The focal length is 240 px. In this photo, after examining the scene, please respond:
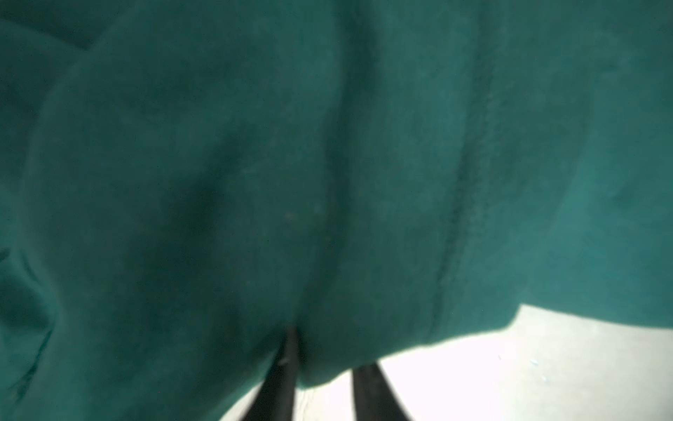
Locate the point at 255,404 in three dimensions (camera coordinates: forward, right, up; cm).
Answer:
(5.6, -1.6, -4.5)

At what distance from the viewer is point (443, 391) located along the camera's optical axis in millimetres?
115

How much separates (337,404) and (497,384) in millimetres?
78

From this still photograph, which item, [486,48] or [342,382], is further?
[342,382]

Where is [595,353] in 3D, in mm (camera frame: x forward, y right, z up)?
(103, 118, -61)

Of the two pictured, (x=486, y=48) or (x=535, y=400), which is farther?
(x=535, y=400)

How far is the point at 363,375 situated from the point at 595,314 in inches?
3.89

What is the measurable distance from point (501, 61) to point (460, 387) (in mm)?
131

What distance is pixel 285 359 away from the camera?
0.231ft

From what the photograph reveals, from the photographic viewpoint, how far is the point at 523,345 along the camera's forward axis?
0.107 metres

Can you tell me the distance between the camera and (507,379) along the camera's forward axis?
11.1 centimetres

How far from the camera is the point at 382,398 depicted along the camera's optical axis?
0.203 ft

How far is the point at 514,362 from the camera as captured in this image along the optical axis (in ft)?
0.358

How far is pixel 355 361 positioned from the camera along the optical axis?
73 millimetres

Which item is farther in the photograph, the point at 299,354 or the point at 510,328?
the point at 510,328

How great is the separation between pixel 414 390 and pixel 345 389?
3.4 centimetres

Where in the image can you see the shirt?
(255, 164)

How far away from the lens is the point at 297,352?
75 millimetres
